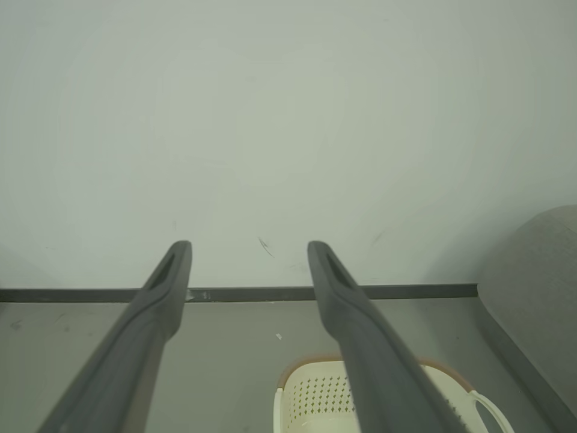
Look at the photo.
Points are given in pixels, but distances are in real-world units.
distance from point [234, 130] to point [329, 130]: 18 cm
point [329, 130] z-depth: 55 cm
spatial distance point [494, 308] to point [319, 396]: 39 cm
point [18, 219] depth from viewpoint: 58 cm
